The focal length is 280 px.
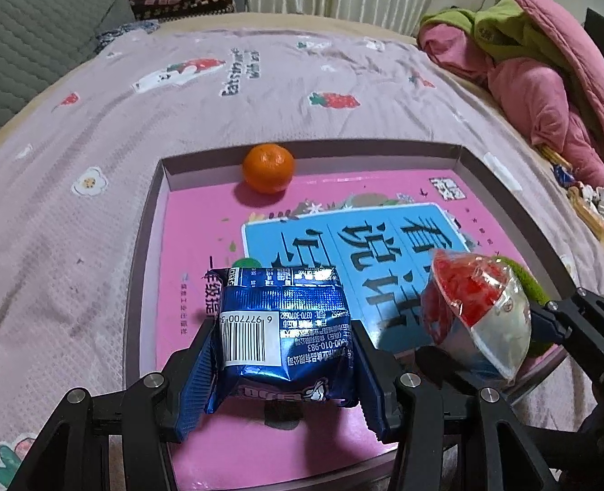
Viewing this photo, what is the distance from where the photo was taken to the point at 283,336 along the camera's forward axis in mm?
98

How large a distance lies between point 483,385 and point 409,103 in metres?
0.43

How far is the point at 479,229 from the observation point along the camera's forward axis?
0.694 feet

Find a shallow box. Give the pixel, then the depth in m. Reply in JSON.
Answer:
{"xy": [145, 232], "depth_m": 0.152}

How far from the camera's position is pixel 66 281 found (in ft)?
0.47

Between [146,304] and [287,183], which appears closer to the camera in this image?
[146,304]

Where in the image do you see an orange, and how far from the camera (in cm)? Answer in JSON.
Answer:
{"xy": [268, 167], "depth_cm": 19.4}

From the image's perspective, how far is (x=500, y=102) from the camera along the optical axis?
1.705 ft

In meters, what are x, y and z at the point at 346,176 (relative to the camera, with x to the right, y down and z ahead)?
(0.040, -0.060, 0.238)

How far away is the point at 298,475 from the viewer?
0.10 m

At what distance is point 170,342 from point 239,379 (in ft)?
0.22

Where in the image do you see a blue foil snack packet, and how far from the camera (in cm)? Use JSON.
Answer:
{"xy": [285, 332], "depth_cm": 9.9}

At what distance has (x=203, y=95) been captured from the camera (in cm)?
32.2

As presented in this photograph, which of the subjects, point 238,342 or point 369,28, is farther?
point 369,28

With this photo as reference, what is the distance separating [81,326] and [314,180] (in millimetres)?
210

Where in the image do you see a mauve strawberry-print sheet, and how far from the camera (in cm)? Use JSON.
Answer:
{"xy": [63, 197], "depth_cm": 17.8}

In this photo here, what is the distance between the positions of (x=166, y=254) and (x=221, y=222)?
0.149ft

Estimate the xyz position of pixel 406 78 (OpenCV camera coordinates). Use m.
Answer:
(0.217, -0.340, 0.468)

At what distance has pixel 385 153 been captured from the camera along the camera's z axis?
245mm

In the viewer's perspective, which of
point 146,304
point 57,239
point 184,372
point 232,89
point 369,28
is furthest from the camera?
point 369,28

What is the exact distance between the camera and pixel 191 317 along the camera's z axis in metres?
0.14
